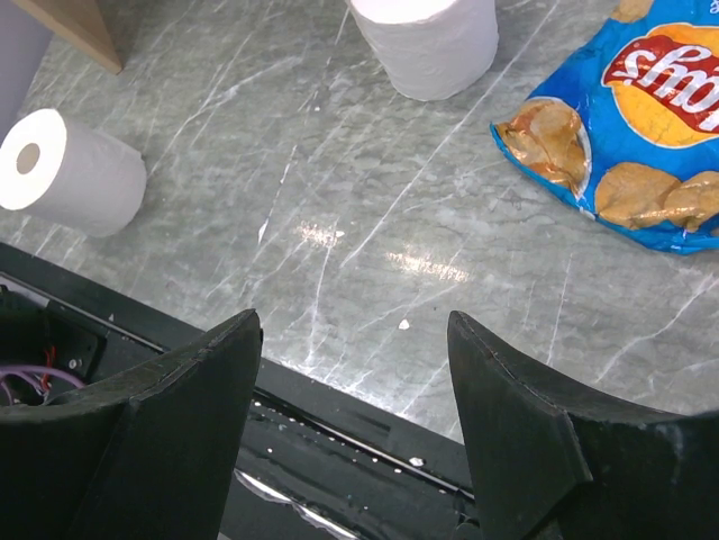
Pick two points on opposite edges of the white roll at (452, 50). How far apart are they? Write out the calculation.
Actual span ≈ 11.3 cm
Edge pixels: (372, 50), (497, 50)
Apparent span = 497 − 372 = 125 px
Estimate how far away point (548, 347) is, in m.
0.334
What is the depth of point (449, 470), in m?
0.343
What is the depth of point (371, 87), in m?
0.443
